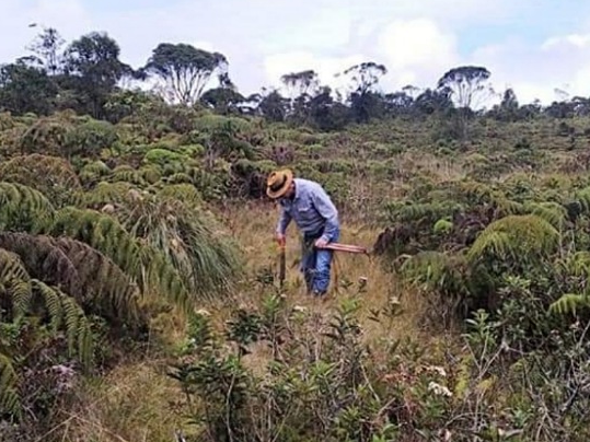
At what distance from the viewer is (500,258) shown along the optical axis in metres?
5.02

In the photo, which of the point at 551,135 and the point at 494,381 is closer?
the point at 494,381

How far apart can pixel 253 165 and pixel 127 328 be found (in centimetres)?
711

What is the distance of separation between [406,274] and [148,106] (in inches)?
512

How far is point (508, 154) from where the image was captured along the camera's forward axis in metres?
22.3

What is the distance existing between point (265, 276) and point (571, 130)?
3019 cm

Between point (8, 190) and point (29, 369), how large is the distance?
1342mm

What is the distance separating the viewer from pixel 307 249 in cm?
668

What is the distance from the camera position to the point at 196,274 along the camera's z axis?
6.14 m

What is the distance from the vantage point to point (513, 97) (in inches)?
1704

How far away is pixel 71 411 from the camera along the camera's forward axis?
11.2 feet

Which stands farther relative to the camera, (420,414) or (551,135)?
(551,135)

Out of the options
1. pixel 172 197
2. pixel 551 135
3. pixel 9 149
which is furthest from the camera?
pixel 551 135

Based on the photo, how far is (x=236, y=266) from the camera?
6.57 meters

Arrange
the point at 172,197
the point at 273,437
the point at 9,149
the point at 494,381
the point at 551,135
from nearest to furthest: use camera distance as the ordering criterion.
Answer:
the point at 273,437 → the point at 494,381 → the point at 172,197 → the point at 9,149 → the point at 551,135

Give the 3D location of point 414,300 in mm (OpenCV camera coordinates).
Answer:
(860, 572, 5504)

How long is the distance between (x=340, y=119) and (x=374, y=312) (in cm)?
3148

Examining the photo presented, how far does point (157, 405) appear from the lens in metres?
3.70

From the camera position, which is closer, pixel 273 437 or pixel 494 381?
pixel 273 437

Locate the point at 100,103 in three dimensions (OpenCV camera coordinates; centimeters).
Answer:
(-542, -327, 2116)

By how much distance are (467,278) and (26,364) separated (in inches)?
112

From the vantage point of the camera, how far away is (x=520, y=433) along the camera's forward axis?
94.6 inches

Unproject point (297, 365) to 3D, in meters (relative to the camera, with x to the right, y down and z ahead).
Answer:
(0.01, 0.60, 3.14)
